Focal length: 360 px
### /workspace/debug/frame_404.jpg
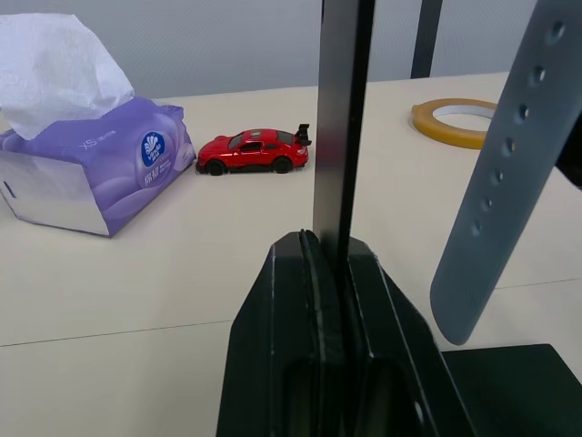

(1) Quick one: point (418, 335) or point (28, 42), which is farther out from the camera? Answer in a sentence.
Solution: Comparing point (28, 42) with point (418, 335), the object at greater depth is point (28, 42).
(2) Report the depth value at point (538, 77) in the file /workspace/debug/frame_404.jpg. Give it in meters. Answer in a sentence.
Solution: The distance from the camera to point (538, 77) in the file /workspace/debug/frame_404.jpg comes out to 0.093 m.
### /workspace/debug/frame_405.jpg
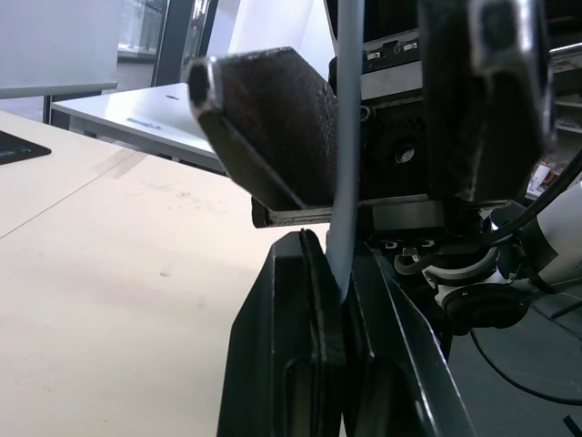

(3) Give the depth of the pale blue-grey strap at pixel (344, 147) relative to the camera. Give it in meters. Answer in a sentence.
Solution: The pale blue-grey strap at pixel (344, 147) sits 0.064 m from the camera.
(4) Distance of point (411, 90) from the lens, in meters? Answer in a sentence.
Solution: Point (411, 90) is at a depth of 0.099 m.
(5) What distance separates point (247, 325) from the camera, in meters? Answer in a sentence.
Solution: Judging by eye, point (247, 325) is 0.064 m from the camera.
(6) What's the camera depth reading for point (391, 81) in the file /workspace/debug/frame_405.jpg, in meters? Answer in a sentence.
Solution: The depth at point (391, 81) in the file /workspace/debug/frame_405.jpg is 0.102 m.
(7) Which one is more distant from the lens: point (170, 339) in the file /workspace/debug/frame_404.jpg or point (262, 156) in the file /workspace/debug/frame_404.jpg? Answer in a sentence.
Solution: From the camera's viewpoint, the farther of point (170, 339) in the file /workspace/debug/frame_404.jpg and point (262, 156) in the file /workspace/debug/frame_404.jpg is point (262, 156) in the file /workspace/debug/frame_404.jpg.
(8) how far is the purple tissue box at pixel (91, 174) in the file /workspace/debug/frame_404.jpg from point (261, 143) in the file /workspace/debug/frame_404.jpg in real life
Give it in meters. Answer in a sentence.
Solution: Between point (261, 143) in the file /workspace/debug/frame_404.jpg and the purple tissue box at pixel (91, 174) in the file /workspace/debug/frame_404.jpg, the distance is 0.138 m.
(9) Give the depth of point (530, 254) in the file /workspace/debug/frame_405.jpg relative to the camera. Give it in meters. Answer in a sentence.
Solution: Point (530, 254) in the file /workspace/debug/frame_405.jpg is at a depth of 0.286 m.
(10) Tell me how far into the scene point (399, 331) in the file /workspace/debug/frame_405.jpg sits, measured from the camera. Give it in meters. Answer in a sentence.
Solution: Point (399, 331) in the file /workspace/debug/frame_405.jpg has a depth from the camera of 0.060 m.
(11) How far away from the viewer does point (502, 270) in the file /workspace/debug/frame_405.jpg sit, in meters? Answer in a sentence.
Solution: Point (502, 270) in the file /workspace/debug/frame_405.jpg lies at roughly 0.303 m from the camera.
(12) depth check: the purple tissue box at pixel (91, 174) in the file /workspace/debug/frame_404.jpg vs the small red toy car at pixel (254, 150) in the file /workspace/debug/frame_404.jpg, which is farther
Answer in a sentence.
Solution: Checking the purple tissue box at pixel (91, 174) in the file /workspace/debug/frame_404.jpg against the small red toy car at pixel (254, 150) in the file /workspace/debug/frame_404.jpg, the farther from the camera turns out to be the small red toy car.
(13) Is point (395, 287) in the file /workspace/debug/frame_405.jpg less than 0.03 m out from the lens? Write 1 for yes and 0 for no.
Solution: 0
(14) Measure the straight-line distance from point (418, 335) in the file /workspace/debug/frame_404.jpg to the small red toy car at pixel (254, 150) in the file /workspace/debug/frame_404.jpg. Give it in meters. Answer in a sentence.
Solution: The Euclidean distance from point (418, 335) in the file /workspace/debug/frame_404.jpg to the small red toy car at pixel (254, 150) in the file /workspace/debug/frame_404.jpg measures 0.266 m.
